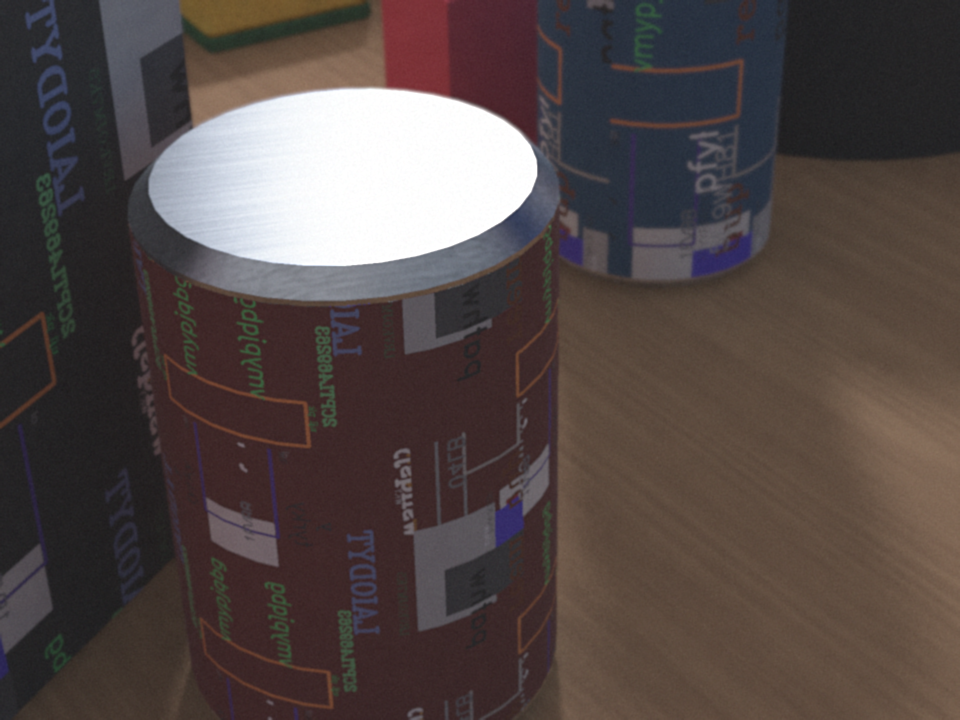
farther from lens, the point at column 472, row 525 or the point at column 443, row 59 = point at column 443, row 59
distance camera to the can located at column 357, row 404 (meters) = 0.282
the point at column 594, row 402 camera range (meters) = 0.435
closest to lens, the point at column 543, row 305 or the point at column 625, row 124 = point at column 543, row 305
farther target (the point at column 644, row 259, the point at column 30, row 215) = point at column 644, row 259
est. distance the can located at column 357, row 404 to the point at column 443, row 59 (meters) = 0.242
